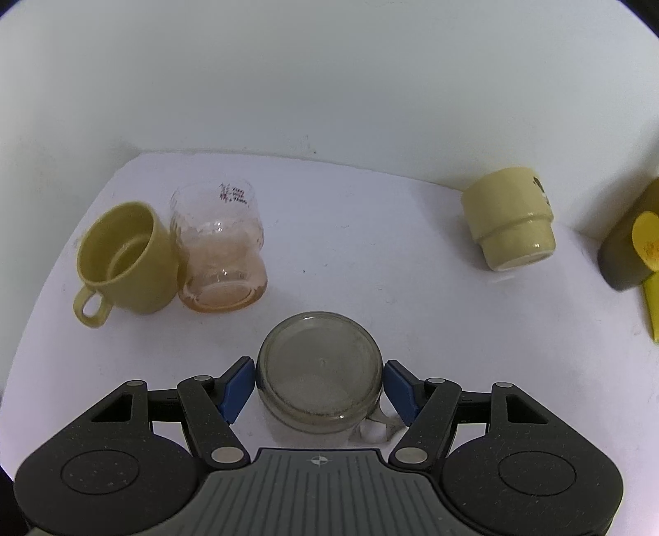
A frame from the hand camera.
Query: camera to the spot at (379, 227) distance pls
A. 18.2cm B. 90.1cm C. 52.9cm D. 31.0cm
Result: D
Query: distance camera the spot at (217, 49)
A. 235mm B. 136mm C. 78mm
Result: A
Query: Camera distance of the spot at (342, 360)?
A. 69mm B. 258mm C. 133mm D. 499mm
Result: C
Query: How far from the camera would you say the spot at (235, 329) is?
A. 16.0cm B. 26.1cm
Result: B
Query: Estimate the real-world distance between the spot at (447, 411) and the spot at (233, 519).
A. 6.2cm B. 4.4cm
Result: A
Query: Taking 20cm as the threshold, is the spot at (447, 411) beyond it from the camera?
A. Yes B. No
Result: B
